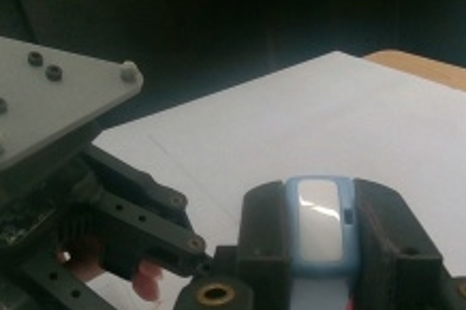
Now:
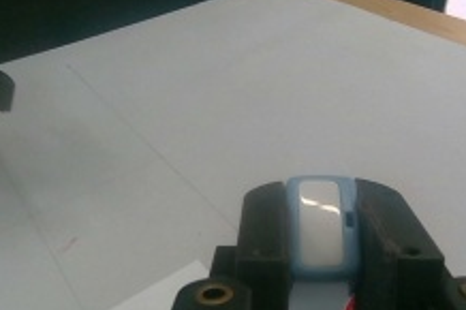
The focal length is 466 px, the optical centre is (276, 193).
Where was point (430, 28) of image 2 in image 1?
out of view
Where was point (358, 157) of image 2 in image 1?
[428, 224]
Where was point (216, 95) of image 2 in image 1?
[286, 162]
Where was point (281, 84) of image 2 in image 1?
[348, 152]
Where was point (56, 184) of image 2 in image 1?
hidden
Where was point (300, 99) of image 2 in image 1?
[367, 166]
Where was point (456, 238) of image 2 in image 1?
out of view
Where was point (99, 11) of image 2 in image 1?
[169, 82]
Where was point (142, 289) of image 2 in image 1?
out of view
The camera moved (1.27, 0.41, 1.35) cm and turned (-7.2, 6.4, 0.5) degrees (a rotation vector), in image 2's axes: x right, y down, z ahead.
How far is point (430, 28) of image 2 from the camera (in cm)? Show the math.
Same point in image 1: out of view, so can't triangulate
Estimated depth: about 50.7 cm
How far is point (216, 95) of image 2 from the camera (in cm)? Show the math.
Same point in image 1: (286, 162)
Lens distortion: small
Corrected for the turn = (286, 162) rotated by (7.2, -6.4, -0.5) degrees = (233, 102)
Shift in x = 233 - 216 = 17 px
Pixels from centre = 233 - 276 = -43 px
Depth = (focal length * move right - pixels from centre * move ahead) / shift = (466 * 1.27 - (-43) * 1.35) / 17 = (591.82 - (-58.05)) / 17 = 649.87 / 17 = 38.2 cm
